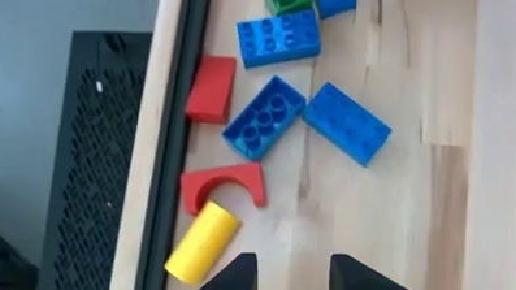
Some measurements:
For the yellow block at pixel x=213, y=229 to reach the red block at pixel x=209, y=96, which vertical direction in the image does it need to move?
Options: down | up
up
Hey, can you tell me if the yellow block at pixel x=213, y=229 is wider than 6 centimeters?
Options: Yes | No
No
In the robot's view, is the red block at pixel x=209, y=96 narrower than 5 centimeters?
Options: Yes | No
Yes
